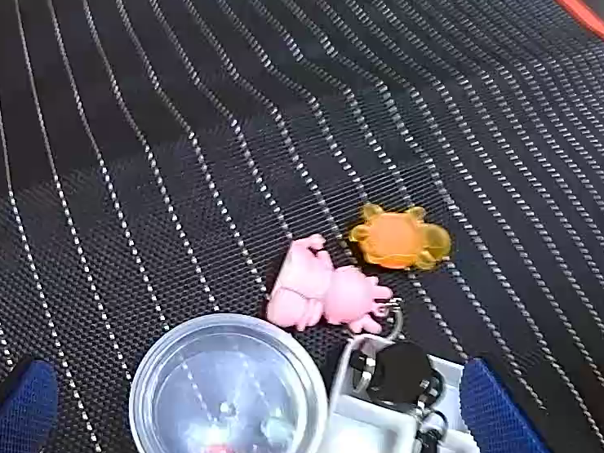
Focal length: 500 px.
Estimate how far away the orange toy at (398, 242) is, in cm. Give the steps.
Actual size ≈ 2.3 cm
Edge pixels: (397, 268), (401, 212)
Size in pixels = √((401 − 397)² + (268 − 212)²) = 56 px
Depth = focal length × actual size ÷ size in pixels = 500 × 2.3 ÷ 56 = 20.5 cm
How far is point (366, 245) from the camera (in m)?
0.20
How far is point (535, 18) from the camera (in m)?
0.34
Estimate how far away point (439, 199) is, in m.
0.22
